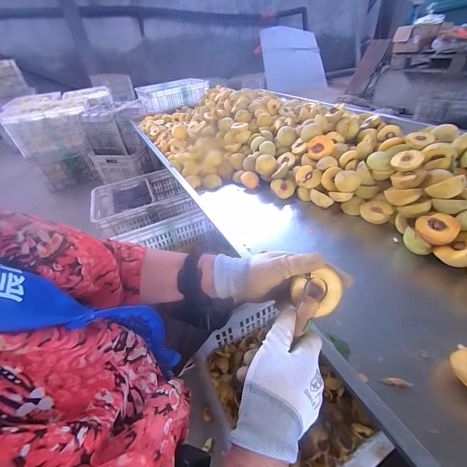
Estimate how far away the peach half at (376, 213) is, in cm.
62.7
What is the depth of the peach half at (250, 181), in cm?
85.2
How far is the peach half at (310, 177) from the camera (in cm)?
71.9
